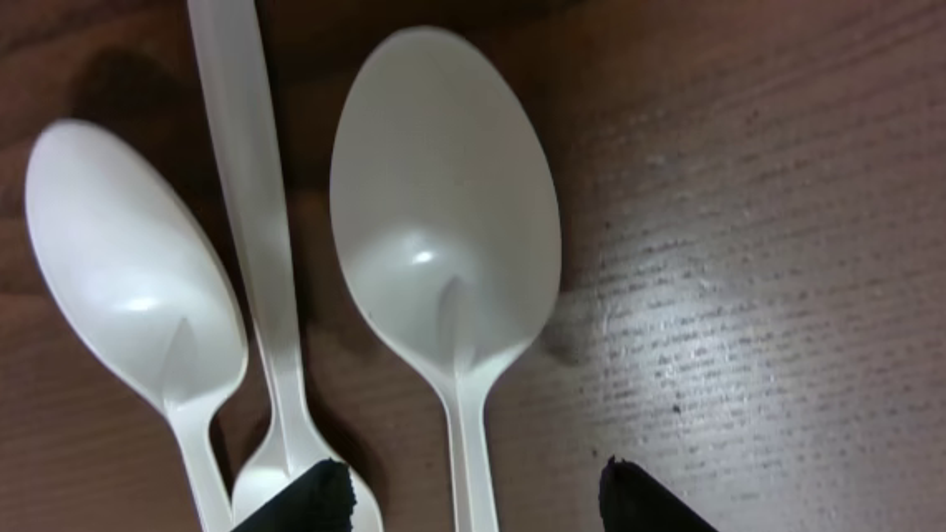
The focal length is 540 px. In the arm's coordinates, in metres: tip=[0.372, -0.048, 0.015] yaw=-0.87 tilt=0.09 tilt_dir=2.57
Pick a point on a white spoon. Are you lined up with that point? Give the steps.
White spoon: at (441, 184)
Where the gripper would land: (471, 421)
Error right in the image ≈ -0.005 m
Error up in the image ≈ 0.050 m
Image right, in the arm's axes = (cos(yaw), sin(yaw)) = (cos(-0.87), sin(-0.87)) = (0.645, -0.764)
Image up, in the arm's axes = (-sin(yaw), cos(yaw)) = (0.764, 0.645)
Move = error right × image right + error up × image up = -0.005 × (0.645, -0.764) + 0.050 × (0.764, 0.645) = (0.035, 0.036) m
New position = tip + move = (0.372, -0.048) + (0.035, 0.036) = (0.407, -0.012) m
Length of the move = √(0.035² + 0.036²) = 0.050 m
Lined up (within 0.02 m)? 0.050 ≥ 0.02, so no
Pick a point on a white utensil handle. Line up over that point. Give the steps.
White utensil handle: at (471, 471)
Where the gripper would land: (471, 421)
Error right in the image ≈ 0.001 m
Error up in the image ≈ -0.018 m
Image right, in the arm's axes = (cos(yaw), sin(yaw)) = (cos(-0.87), sin(-0.87)) = (0.645, -0.764)
Image up, in the arm's axes = (-sin(yaw), cos(yaw)) = (0.764, 0.645)
Move = error right × image right + error up × image up = 0.001 × (0.645, -0.764) + (-0.018) × (0.764, 0.645) = (-0.013, -0.012) m
New position = tip + move = (0.372, -0.048) + (-0.013, -0.012) = (0.359, -0.060) m
Length of the move = √((-0.013)² + (-0.012)²) = 0.018 m
Lined up to begin with (within 0.02 m)? 0.018 < 0.02, so yes
